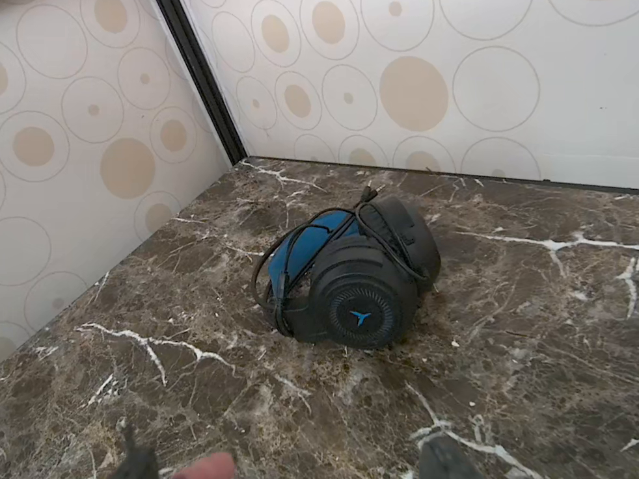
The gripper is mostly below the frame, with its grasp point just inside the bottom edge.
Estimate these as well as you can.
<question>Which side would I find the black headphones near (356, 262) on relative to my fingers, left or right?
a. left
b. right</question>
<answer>b</answer>
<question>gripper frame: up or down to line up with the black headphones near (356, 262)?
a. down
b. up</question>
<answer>a</answer>
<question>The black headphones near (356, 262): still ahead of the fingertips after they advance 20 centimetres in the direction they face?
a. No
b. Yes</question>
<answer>b</answer>
